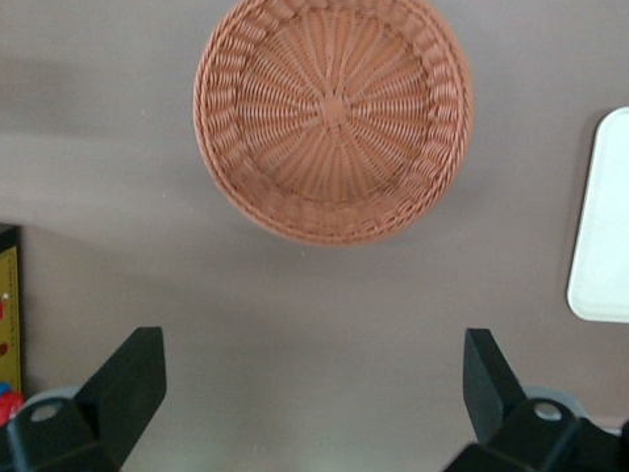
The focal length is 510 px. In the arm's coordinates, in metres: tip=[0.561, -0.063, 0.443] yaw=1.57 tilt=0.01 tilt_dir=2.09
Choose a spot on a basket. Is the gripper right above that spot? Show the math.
Basket: at (333, 92)
Spot straight below the gripper: (340, 157)
Gap right in the image ≈ -0.007 m
Gap up in the image ≈ 0.074 m
Image right, in the arm's axes = (cos(yaw), sin(yaw)) = (cos(1.57), sin(1.57)) = (0.001, 1.000)
Image up, in the arm's axes = (-sin(yaw), cos(yaw)) = (-1.000, 0.001)
Move = gap right × image right + gap up × image up = -0.007 × (0.001, 1.000) + 0.074 × (-1.000, 0.001) = (-0.074, -0.007) m
New position = tip + move = (0.561, -0.063) + (-0.074, -0.007) = (0.487, -0.070) m
Distance to move = √((-0.074)² + (-0.007)²) = 0.074 m
Lined up (within 0.02 m)? 0.074 ≥ 0.02, so no
